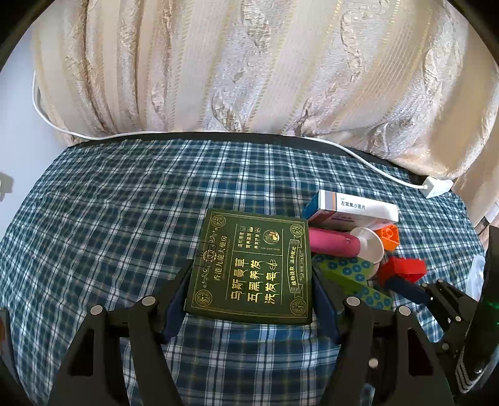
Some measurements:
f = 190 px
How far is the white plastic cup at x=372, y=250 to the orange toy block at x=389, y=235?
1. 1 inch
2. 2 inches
2.
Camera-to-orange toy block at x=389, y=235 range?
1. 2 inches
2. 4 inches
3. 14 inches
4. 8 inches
4.
